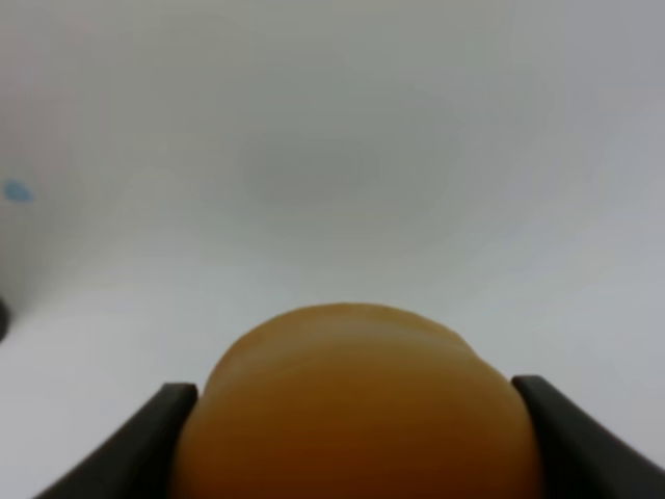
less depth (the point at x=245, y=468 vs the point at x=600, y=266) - The point at x=245, y=468
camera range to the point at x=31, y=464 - 22.8 cm
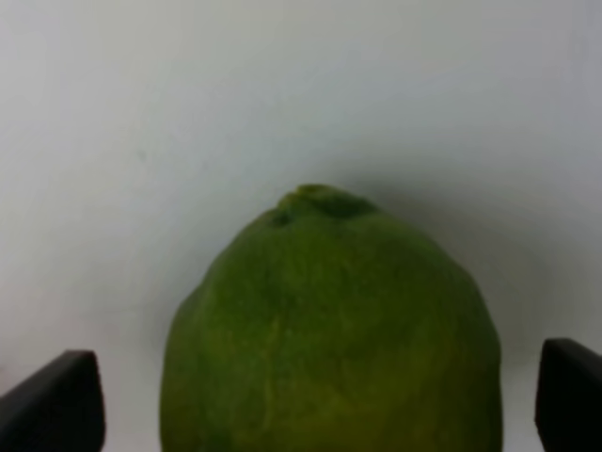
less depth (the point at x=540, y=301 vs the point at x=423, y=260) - The point at x=423, y=260
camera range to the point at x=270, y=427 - 8.1 cm
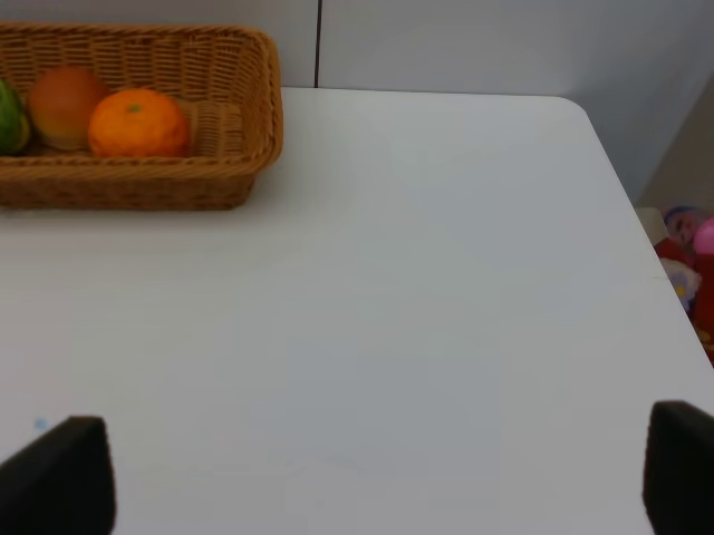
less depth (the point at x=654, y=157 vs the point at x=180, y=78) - The point at x=180, y=78
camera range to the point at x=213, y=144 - 58.3 cm
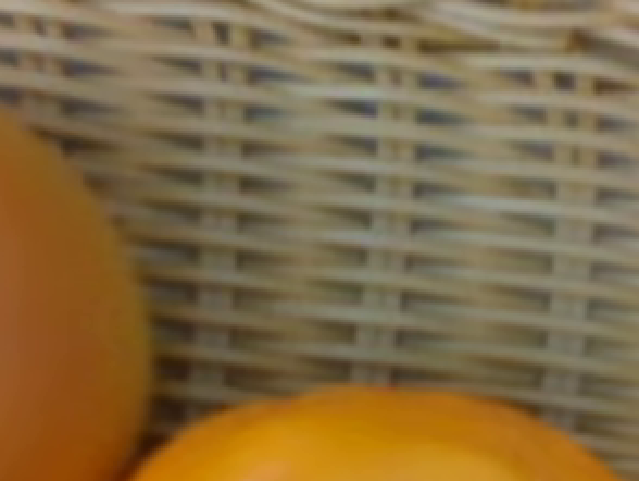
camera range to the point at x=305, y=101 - 18.7 cm
